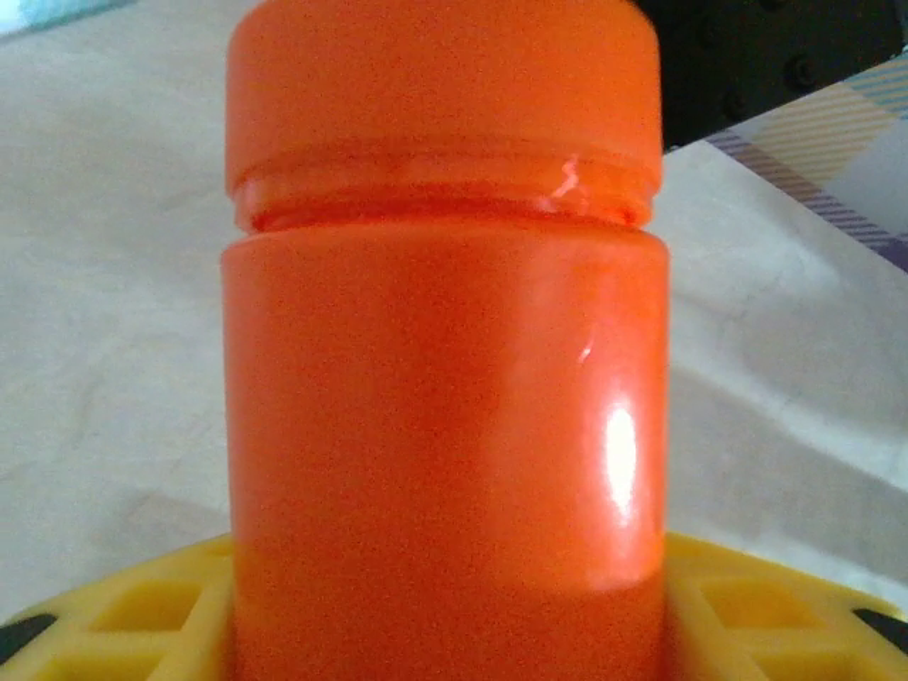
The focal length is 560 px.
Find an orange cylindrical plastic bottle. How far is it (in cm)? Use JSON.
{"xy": [446, 284], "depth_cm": 5.5}
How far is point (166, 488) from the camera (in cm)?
26.7
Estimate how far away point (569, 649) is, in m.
0.061
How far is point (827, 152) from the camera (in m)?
0.553
